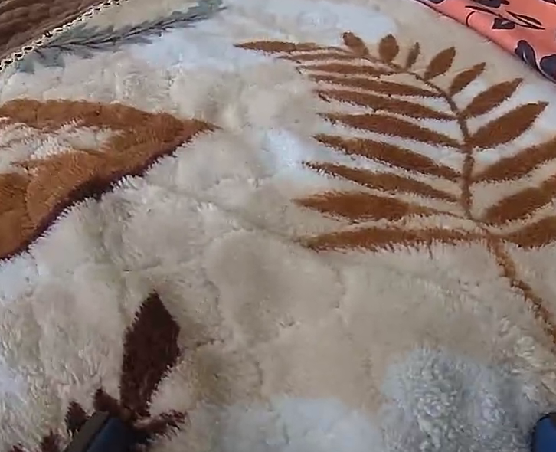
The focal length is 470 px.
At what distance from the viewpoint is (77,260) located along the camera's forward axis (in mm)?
136

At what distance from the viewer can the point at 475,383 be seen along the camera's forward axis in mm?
91

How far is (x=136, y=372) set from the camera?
11.2 cm

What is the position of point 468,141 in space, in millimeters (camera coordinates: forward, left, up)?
(167, -71, 34)

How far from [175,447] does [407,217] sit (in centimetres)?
9.0

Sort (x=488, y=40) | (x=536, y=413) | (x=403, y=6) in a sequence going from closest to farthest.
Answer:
(x=536, y=413) → (x=488, y=40) → (x=403, y=6)

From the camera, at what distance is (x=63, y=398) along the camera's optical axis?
4.29 inches

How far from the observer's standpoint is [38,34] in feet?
0.845

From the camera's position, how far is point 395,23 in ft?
0.778

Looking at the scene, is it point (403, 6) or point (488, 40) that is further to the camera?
point (403, 6)

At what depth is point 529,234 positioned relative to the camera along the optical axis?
0.133m

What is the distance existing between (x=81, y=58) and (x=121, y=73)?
0.122 ft

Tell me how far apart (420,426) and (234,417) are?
0.043 meters

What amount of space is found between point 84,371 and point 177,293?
0.110 ft

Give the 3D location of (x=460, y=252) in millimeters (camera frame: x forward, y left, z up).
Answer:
(118, -48, -6)

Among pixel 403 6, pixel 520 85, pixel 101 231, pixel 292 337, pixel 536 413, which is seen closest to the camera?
pixel 536 413

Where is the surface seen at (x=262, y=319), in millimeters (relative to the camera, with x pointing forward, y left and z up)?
(118, 4, -24)

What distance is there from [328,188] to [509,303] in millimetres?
68

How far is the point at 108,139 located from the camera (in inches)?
6.91

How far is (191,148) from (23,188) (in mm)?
67

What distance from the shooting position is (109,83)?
20.6 centimetres

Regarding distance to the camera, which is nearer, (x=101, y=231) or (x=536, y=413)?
(x=536, y=413)

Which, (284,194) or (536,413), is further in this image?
(284,194)
